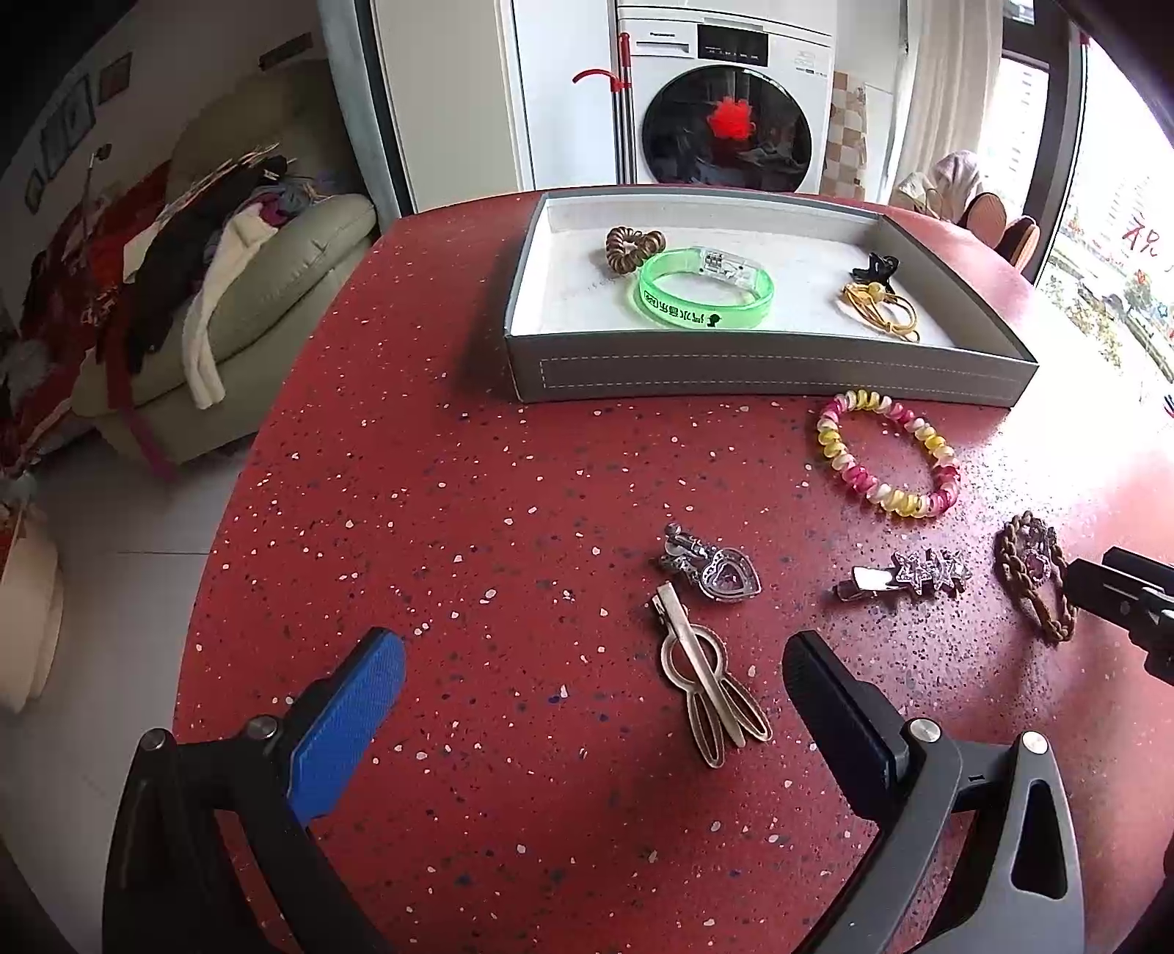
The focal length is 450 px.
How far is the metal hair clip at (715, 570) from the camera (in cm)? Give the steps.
Real size ≈ 3.4 cm
Opposite edges: (664, 548), (761, 590)
Size in pixels = sqrt((761 - 664)^2 + (590 - 548)^2) = 106 px
Depth = focal length * real size / size in pixels = 450 * 3.4 / 106 = 14.4 cm
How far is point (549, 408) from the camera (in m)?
0.191
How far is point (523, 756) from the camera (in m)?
0.113
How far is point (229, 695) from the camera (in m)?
0.122
